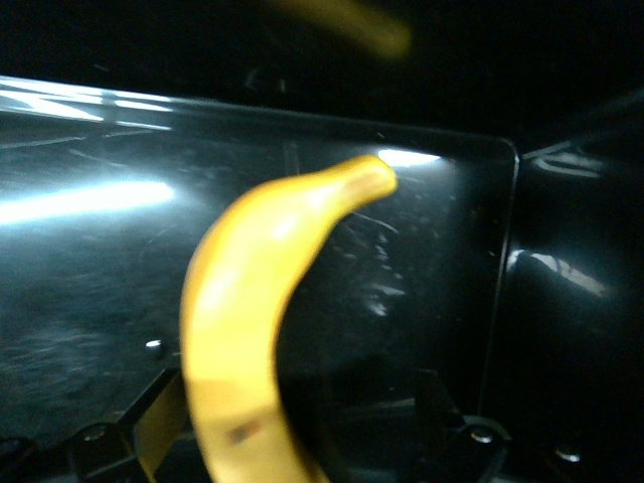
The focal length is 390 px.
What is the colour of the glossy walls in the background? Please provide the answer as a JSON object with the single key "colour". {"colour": "black"}
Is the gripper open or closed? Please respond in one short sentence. The gripper is open.
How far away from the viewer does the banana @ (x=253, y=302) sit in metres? About 0.133 meters.
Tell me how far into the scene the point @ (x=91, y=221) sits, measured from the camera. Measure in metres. About 0.164 meters.
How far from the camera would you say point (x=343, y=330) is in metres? About 0.173 meters.
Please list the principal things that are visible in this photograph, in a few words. Banana, gripper fingers, shiny dark surfaces
